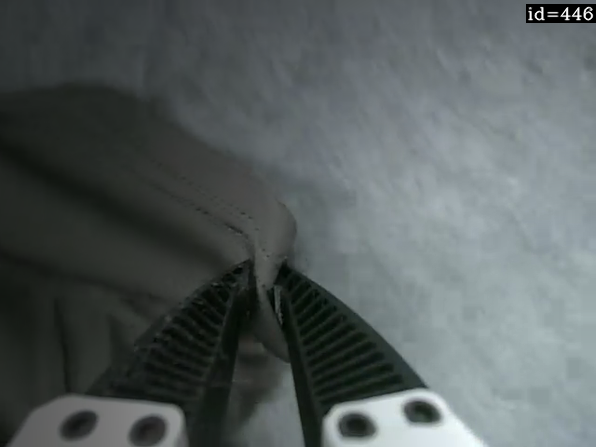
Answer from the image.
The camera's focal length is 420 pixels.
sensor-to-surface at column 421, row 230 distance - 138 millimeters
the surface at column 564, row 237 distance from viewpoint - 137 millimeters
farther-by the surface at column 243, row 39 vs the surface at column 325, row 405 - 43 millimeters
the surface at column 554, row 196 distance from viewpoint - 134 millimeters
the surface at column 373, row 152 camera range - 133 millimeters
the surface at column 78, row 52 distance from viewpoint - 130 millimeters
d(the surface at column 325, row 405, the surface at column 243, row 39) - 103 millimeters
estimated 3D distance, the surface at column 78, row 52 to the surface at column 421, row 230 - 121 millimeters
